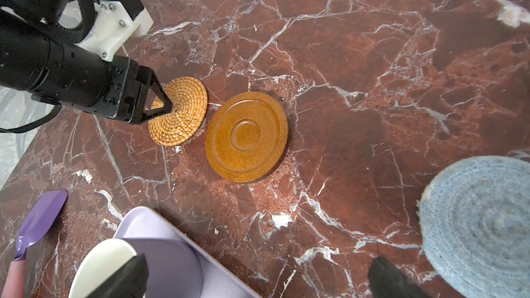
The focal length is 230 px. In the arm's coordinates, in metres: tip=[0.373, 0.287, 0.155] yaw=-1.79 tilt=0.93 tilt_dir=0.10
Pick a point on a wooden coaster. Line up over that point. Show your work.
Wooden coaster: pixel (246, 140)
Going straight down, the gripper lands at: (309, 250)
Offset right in the image ≈ -0.063 m
Offset up in the image ≈ 0.114 m
Image right, in the arm's axes = (cos(yaw), sin(yaw)) = (cos(-1.79), sin(-1.79)) = (-0.217, -0.976)
Image up, in the arm's axes = (-sin(yaw), cos(yaw)) = (0.976, -0.217)
Move = offset right * image right + offset up * image up = -0.063 * (-0.217, -0.976) + 0.114 * (0.976, -0.217) = (0.125, 0.037) m
Goal = tip + move = (0.373, 0.287) + (0.125, 0.037) = (0.498, 0.324) m
Length of the move = sqrt(0.125^2 + 0.037^2) = 0.130 m
Already lined up (within 0.02 m)? 0.130 >= 0.02, so no
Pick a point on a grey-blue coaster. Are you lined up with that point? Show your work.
Grey-blue coaster: pixel (501, 212)
Going straight down, the gripper lands at: (309, 250)
Offset right in the image ≈ 0.149 m
Offset up in the image ≈ 0.027 m
Image right, in the arm's axes = (cos(yaw), sin(yaw)) = (cos(-1.79), sin(-1.79)) = (-0.217, -0.976)
Image up, in the arm's axes = (-sin(yaw), cos(yaw)) = (0.976, -0.217)
Move = offset right * image right + offset up * image up = 0.149 * (-0.217, -0.976) + 0.027 * (0.976, -0.217) = (-0.006, -0.151) m
Goal = tip + move = (0.373, 0.287) + (-0.006, -0.151) = (0.367, 0.136) m
Length of the move = sqrt((-0.006)^2 + (-0.151)^2) = 0.151 m
Lined up (within 0.02 m)? 0.151 >= 0.02, so no
